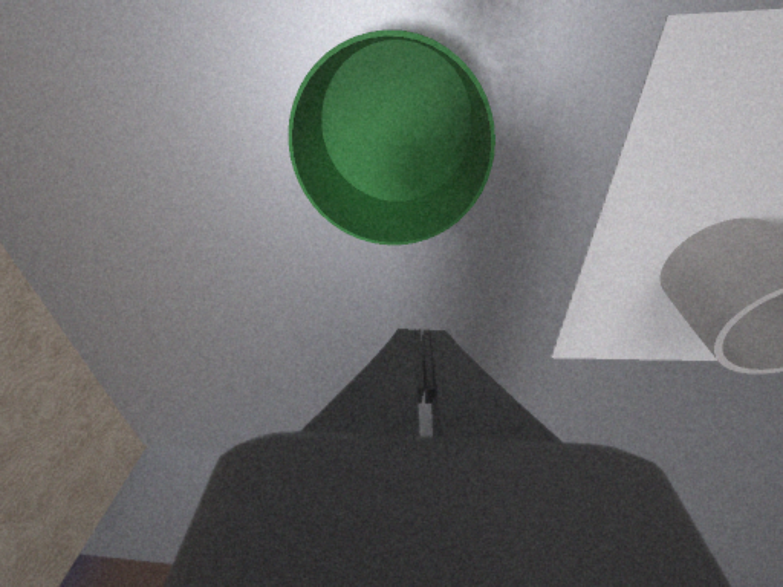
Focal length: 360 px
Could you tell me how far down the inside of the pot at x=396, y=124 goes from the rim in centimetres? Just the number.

5.1

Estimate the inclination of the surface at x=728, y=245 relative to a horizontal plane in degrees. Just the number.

88

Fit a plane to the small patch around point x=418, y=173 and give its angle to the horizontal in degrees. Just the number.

0

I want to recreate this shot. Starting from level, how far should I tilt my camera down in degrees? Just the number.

51

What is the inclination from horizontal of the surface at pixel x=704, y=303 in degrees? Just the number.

89

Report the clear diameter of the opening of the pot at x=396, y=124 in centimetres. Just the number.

10.4

